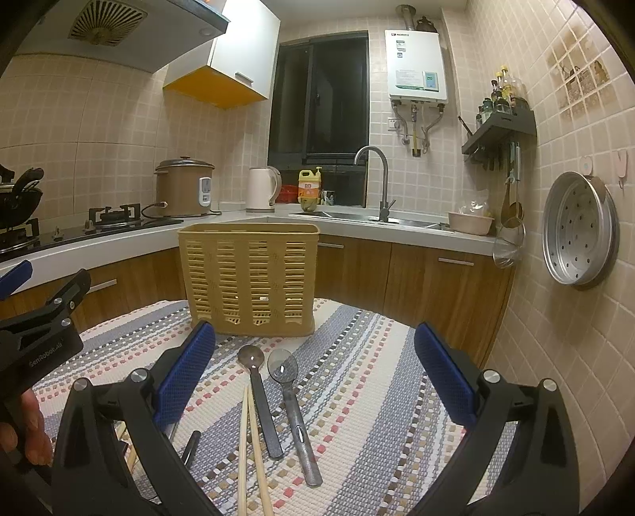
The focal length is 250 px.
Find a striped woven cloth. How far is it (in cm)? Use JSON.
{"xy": [382, 432], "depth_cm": 17.8}
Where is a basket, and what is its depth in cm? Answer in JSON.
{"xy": [250, 276], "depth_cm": 30.0}
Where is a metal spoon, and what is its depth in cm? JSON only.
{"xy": [250, 355], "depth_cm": 28.2}
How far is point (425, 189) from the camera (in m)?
1.29
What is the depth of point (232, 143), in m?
1.38
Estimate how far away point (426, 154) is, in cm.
123.9
